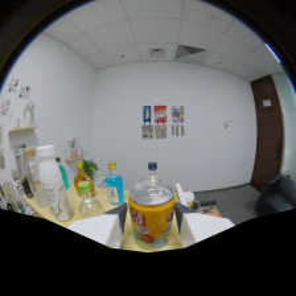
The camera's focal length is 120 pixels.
What's the depth to the blue-liquid bottle at pixel (114, 187)? 0.23 metres
From the viewpoint of this shot, is the green-capped bottle at pixel (86, 198) under 0.06 metres away? nope
the depth at the dark blue cap at pixel (152, 165)? 0.23 metres
How far is the spot at (197, 139) from where the picture was taken? 1.86 metres
Q: distance between the green-capped bottle at pixel (86, 198) and the dark blue cap at pixel (152, 165)? 0.14 metres
Is the spot at (197, 160) at less than 3 metres from the camera? yep
